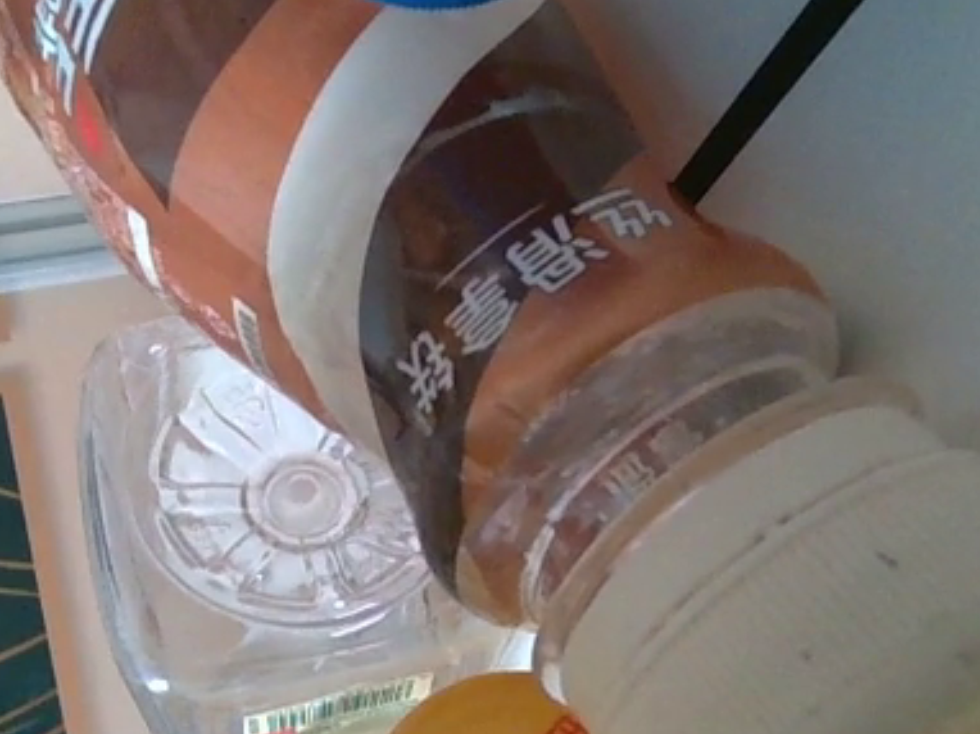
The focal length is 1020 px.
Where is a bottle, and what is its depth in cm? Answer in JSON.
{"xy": [794, 604], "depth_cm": 5.6}
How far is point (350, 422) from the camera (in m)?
0.090
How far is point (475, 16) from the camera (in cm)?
8.1
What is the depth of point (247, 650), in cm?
13.6
